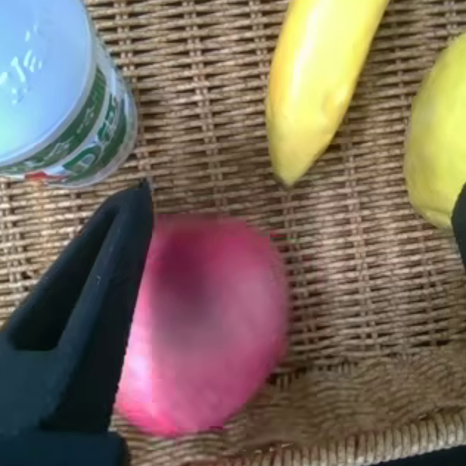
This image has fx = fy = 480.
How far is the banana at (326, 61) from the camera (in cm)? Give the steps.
Physical size ≈ 3.3 cm
Edges: (278, 42), (359, 74)
Size in pixels = √((359 − 278)² + (74 − 42)²) = 87 px
Depth = focal length × physical size / size in pixels = 480 × 3.3 / 87 = 18.2 cm
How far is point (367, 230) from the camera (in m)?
0.21
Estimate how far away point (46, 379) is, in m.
0.07
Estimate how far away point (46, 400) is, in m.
0.07
